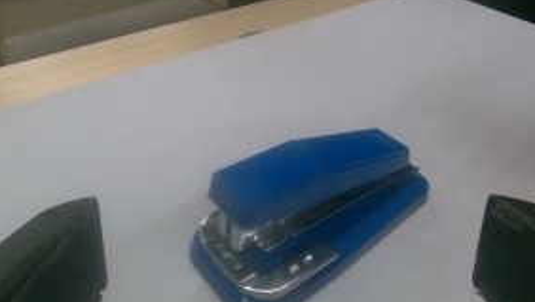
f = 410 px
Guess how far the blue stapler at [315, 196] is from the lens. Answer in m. Approximately 0.172 metres.
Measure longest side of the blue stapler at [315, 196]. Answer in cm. Approximately 11.6 centimetres.
